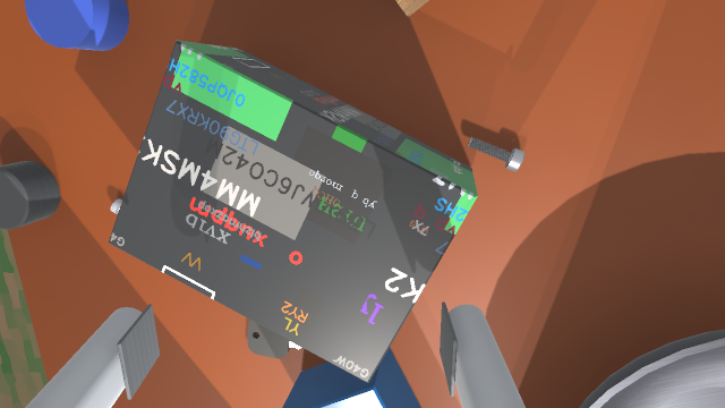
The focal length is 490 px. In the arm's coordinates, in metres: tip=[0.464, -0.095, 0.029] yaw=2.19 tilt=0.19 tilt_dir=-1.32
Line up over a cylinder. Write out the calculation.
Cylinder: pixel (79, 23)
Where the gripper would land: (318, 295)
Gap right in the picture ≈ -0.112 m
Gap up in the picture ≈ 0.105 m
Picture right, in the arm's axes = (cos(yaw), sin(yaw)) = (cos(2.19), sin(2.19)) = (-0.580, 0.814)
Picture up, in the arm's axes = (-sin(yaw), cos(yaw)) = (-0.814, -0.580)
Move = gap right × picture right + gap up × picture up = -0.112 × (-0.580, 0.814) + 0.105 × (-0.814, -0.580) = (-0.021, -0.152) m
Target = tip + move = (0.464, -0.095) + (-0.021, -0.152) = (0.443, -0.247) m
Distance to move = √((-0.021)² + (-0.152)²) = 0.153 m
Lined up already (within 0.02 m)? 0.153 ≥ 0.02, so no
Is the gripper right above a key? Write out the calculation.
Key: pixel (267, 341)
Where the gripper would land: (318, 295)
Gap right in the picture ≈ -0.043 m
Gap up in the picture ≈ -0.054 m
Picture right, in the arm's axes = (cos(yaw), sin(yaw)) = (cos(2.19), sin(2.19)) = (-0.580, 0.814)
Picture up, in the arm's axes = (-sin(yaw), cos(yaw)) = (-0.814, -0.580)
Move = gap right × picture right + gap up × picture up = -0.043 × (-0.580, 0.814) + (-0.054) × (-0.814, -0.580) = (0.069, -0.004) m
Target = tip + move = (0.464, -0.095) + (0.069, -0.004) = (0.533, -0.099) m
Distance to move = √(0.069² + (-0.004)²) = 0.069 m
Lined up (within 0.02 m)? 0.069 ≥ 0.02, so no
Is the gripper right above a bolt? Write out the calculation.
Bolt: pixel (500, 153)
Where the gripper would land: (318, 295)
Gap right in the picture ≈ 0.070 m
Gap up in the picture ≈ 0.048 m
Picture right, in the arm's axes = (cos(yaw), sin(yaw)) = (cos(2.19), sin(2.19)) = (-0.580, 0.814)
Picture up, in the arm's axes = (-sin(yaw), cos(yaw)) = (-0.814, -0.580)
Move = gap right × picture right + gap up × picture up = 0.070 × (-0.580, 0.814) + 0.048 × (-0.814, -0.580) = (-0.080, 0.029) m
Target = tip + move = (0.464, -0.095) + (-0.080, 0.029) = (0.384, -0.066) m
Distance to move = √((-0.080)² + 0.029²) = 0.085 m
Lined up (within 0.02 m)? 0.085 ≥ 0.02, so no
